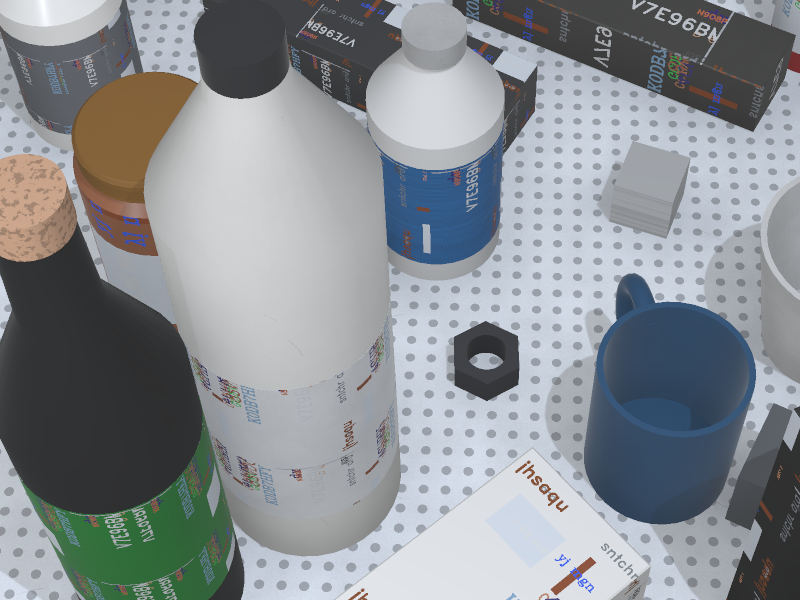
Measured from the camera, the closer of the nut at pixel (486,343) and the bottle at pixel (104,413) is the bottle.
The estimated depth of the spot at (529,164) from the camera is 88.4 cm.
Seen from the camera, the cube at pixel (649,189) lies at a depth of 83.2 cm.
